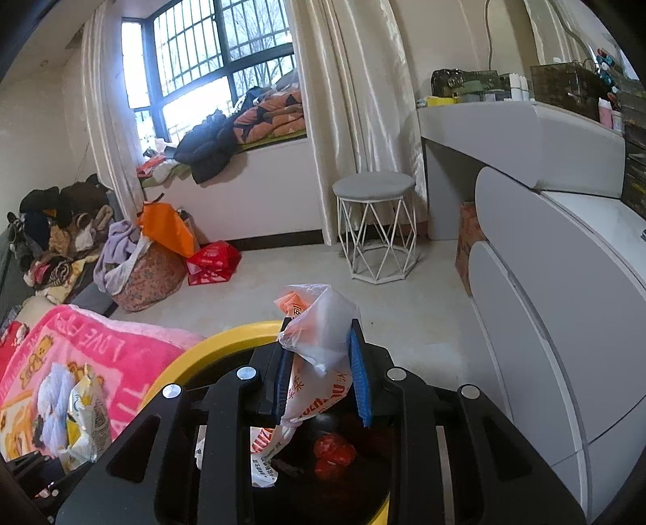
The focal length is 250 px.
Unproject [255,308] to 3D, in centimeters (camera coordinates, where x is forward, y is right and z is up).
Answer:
(114.0, -31.5, -20.7)

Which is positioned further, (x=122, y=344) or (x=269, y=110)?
(x=269, y=110)

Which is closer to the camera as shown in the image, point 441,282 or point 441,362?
point 441,362

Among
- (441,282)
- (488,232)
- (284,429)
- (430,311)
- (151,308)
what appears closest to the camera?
(284,429)

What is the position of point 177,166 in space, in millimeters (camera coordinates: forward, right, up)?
(1370, -975, 665)

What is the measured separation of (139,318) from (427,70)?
2.109 metres

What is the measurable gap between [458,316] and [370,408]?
95.1 cm

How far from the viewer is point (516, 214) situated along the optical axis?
34.2 centimetres

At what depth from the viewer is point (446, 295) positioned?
953mm

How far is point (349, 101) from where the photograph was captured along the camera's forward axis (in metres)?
0.954

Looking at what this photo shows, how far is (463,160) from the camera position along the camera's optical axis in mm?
1021

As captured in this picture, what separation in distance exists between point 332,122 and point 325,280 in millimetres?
756

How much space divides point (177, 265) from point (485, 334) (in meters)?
1.653

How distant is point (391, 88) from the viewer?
880mm

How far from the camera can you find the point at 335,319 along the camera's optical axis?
107 mm

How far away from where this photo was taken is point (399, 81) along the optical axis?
0.866 meters

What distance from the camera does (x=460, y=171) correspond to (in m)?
1.058

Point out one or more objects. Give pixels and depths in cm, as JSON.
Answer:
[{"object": "white bag", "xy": [319, 347], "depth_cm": 10.0}]
